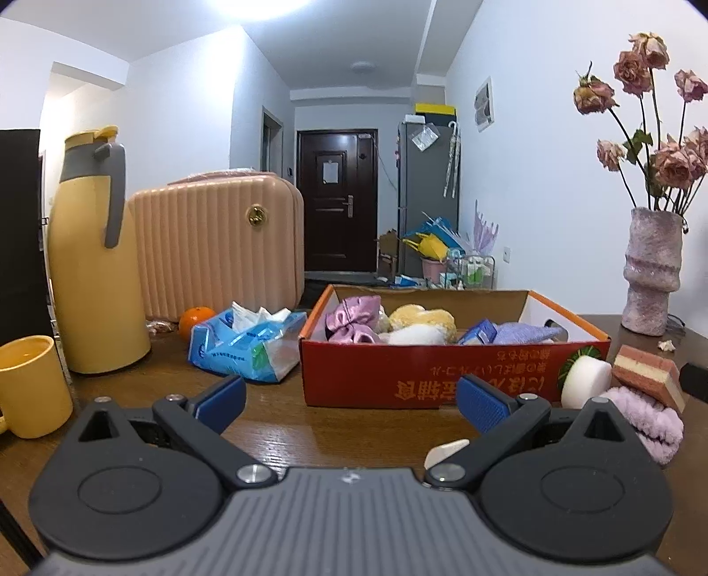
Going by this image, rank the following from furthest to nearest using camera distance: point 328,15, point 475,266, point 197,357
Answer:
point 328,15 > point 475,266 > point 197,357

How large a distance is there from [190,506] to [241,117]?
3196mm

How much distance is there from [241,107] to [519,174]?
240.2cm

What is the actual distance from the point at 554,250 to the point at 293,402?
132.6cm

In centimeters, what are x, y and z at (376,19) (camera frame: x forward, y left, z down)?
(218.3, -21.2, -244.9)

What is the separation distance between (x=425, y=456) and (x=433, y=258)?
2465 mm

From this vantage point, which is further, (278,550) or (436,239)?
(436,239)

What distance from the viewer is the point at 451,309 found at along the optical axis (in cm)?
50.3

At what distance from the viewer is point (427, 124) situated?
8.952 ft

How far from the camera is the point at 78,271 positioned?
291 millimetres

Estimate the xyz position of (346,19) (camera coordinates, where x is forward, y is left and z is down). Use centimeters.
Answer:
(220.1, 5.6, -246.2)

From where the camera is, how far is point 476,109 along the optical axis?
6.957 feet

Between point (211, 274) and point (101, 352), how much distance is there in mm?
207

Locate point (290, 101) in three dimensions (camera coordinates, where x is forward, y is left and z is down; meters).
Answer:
(4.035, 0.878, -2.721)

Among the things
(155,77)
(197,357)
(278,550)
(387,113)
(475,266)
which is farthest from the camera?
(387,113)

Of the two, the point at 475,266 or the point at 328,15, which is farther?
the point at 328,15

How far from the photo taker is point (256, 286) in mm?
476

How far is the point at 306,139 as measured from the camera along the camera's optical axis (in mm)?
4431

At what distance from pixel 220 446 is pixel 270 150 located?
13.766ft

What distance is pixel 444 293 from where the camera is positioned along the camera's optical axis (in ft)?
1.633

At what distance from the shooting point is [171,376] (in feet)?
1.146

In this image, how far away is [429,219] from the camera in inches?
113.43
